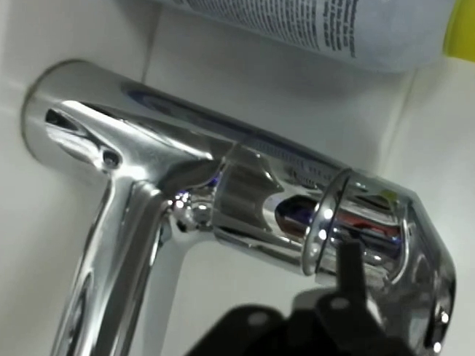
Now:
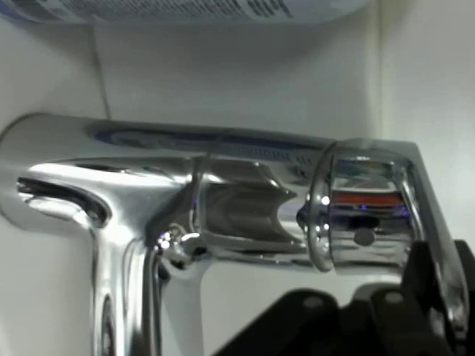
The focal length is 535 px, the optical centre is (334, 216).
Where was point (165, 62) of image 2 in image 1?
[213, 62]
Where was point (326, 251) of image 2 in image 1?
[312, 256]
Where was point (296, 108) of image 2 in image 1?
[315, 137]
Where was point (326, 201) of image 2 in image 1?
[330, 214]
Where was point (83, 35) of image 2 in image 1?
[150, 13]
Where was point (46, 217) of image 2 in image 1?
[64, 153]
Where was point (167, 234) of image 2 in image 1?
[183, 196]
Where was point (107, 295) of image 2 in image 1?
[106, 234]
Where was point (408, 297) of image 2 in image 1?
on the gripper
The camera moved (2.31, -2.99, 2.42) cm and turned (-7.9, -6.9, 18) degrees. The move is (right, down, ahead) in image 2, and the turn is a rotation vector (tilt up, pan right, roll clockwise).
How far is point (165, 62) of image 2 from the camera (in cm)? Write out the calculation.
Same point in image 1: (213, 62)
Lens distortion: small
With the camera's turn undone = (213, 62) rotated by (7.9, 6.9, -18) degrees = (221, 21)
Parallax in x = 221 - 165 = 56 px
Pixels from centre = 221 - 334 = -113 px
Depth = (focal length * move right - pixels from centre * move ahead) / parallax = (535 * 2.31 - (-113) * 2.42) / 56 = (1235.85 - (-273.46)) / 56 = 1509.31 / 56 = 27.0 cm
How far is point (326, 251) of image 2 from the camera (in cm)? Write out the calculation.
Same point in image 1: (312, 256)
Lens distortion: small
With the camera's turn undone = (312, 256) rotated by (7.9, 6.9, -18) degrees = (378, 178)
Parallax in y = 178 - 251 = -73 px
Pixels from centre = 178 - 216 = -38 px
Depth = (focal length * move down - pixels from centre * move ahead) / parallax = (535 * (-2.99) - (-38) * 2.42) / (-73) = (-1599.65 - (-91.96)) / (-73) = -1507.69 / (-73) = 20.7 cm
